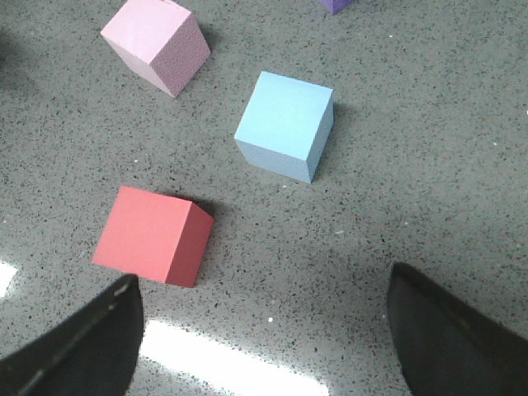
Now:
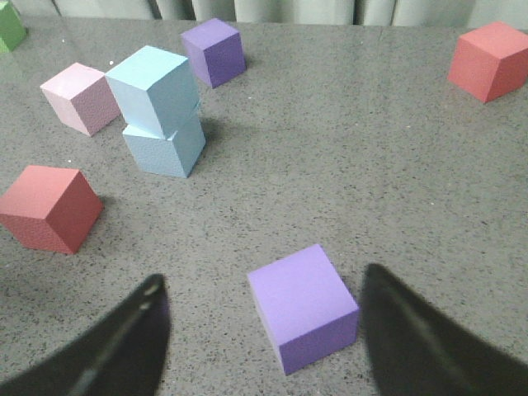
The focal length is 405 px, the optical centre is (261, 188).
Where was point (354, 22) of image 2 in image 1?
out of view
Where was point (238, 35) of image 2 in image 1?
out of view
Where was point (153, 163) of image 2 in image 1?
[272, 164]
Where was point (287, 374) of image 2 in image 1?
out of view
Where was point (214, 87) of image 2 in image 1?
[335, 12]
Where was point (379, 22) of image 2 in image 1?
out of view
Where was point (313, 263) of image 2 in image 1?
out of view
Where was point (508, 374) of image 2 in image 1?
on the gripper
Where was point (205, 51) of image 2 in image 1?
out of view
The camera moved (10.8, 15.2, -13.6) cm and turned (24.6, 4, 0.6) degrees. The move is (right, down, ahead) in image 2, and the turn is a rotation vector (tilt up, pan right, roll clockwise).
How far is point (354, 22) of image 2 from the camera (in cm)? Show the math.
Same point in image 1: out of view, so can't triangulate
Depth by eye: about 66.5 cm
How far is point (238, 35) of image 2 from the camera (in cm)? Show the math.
Same point in image 1: out of view, so can't triangulate
Depth by eye: about 54.9 cm
